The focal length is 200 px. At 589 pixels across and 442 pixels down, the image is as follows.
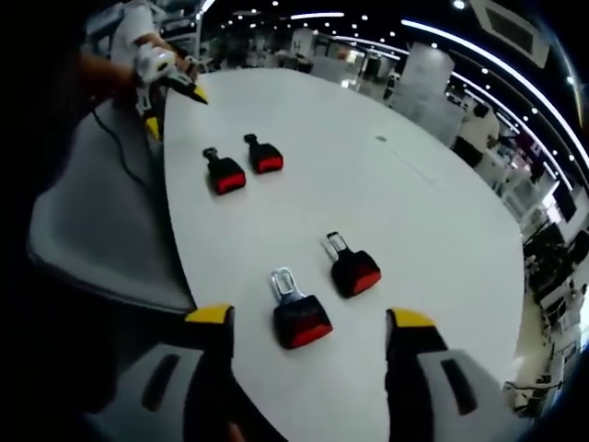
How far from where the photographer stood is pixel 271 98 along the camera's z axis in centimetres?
66.8

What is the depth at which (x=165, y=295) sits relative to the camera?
0.155m

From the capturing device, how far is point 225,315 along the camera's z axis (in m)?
0.088

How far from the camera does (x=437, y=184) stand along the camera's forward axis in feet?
1.520

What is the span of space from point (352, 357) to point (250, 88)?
1.049 meters

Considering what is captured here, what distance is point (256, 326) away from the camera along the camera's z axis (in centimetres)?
18.5

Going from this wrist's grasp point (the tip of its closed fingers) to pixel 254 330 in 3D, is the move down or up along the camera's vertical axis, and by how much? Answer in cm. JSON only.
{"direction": "down", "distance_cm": 5.0}

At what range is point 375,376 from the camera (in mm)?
163

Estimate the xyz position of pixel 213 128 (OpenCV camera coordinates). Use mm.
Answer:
(-237, -259, 435)

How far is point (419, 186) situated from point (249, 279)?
0.446m

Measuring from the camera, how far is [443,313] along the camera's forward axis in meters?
0.222

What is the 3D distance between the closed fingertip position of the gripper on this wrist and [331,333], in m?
0.095

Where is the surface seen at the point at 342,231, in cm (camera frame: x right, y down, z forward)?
(6.2, 0.9, 28.8)

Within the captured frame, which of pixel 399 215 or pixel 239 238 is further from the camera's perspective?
pixel 399 215

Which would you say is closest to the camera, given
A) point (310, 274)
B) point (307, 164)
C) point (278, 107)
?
point (310, 274)

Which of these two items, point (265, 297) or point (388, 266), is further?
point (388, 266)

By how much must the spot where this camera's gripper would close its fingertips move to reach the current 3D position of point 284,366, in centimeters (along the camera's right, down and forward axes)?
(-2.1, 8.5, 3.7)

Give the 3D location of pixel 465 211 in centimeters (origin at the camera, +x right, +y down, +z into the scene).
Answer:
(47.7, -4.1, 41.8)

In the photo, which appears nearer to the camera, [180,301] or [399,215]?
[180,301]

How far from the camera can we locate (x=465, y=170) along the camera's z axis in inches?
25.95

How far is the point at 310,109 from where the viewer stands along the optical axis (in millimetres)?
630

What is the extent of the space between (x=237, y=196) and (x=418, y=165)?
0.532m

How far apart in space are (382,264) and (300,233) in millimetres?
128

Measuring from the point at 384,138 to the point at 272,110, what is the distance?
389 mm

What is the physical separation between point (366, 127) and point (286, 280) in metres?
0.624

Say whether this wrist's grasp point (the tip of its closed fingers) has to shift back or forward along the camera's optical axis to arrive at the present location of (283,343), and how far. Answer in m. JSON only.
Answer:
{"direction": "forward", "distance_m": 0.051}

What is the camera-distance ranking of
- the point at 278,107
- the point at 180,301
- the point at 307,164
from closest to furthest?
1. the point at 180,301
2. the point at 307,164
3. the point at 278,107
